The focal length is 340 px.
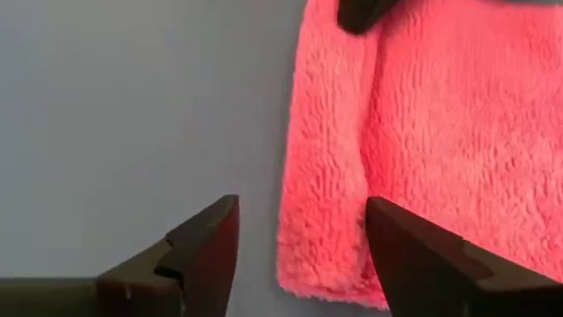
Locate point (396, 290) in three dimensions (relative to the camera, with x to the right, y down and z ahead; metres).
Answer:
(0.028, 0.032, 0.085)

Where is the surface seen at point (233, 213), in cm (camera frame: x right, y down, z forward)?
(-1.3, 1.5, 9.2)

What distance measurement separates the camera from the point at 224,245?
0.270 ft

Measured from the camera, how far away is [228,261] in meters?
0.087

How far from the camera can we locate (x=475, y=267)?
64mm

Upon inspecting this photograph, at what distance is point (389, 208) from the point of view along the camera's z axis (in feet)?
0.308

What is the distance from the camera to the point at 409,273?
7.9 centimetres

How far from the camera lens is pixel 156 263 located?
0.204 feet

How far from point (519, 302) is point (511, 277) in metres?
0.012

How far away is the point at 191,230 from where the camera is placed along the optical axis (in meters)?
0.077

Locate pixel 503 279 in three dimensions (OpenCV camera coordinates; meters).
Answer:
(0.038, 0.021, 0.060)

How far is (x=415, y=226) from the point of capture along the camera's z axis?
0.082 meters

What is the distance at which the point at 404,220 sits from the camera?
0.086m
